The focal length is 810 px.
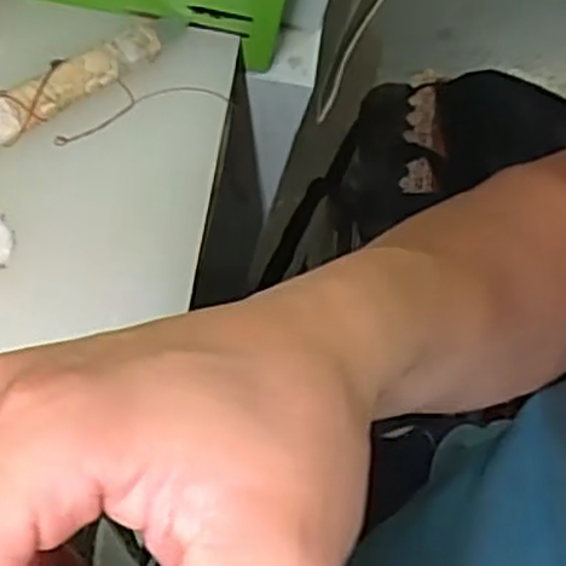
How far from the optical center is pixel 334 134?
1.446 meters

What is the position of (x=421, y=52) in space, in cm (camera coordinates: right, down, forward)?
(26.0, -44.0, 155.2)

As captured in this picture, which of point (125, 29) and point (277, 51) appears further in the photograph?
point (277, 51)

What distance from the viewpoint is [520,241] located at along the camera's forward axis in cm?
34.0

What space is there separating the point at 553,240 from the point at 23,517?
0.826 feet

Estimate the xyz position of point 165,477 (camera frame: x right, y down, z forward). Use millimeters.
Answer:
(-25, 40, 171)

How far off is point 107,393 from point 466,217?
23.0cm

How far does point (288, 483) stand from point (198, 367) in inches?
1.21

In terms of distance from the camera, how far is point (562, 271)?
348mm

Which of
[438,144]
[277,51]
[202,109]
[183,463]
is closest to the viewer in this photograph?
[183,463]

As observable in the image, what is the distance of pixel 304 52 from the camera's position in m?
0.551

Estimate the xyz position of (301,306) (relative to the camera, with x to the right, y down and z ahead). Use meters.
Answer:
(0.004, 0.006, 0.224)

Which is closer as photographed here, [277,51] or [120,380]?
[120,380]

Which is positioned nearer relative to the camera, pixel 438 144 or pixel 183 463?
pixel 183 463

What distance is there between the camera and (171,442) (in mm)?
171

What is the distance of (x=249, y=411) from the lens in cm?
18.1

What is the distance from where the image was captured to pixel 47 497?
16.2 centimetres

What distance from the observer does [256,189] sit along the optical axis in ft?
2.162

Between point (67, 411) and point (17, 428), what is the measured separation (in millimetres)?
11

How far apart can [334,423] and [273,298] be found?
0.152ft

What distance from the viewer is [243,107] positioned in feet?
1.845

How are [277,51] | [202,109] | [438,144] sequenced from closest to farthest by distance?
[202,109], [277,51], [438,144]

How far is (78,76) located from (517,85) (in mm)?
444
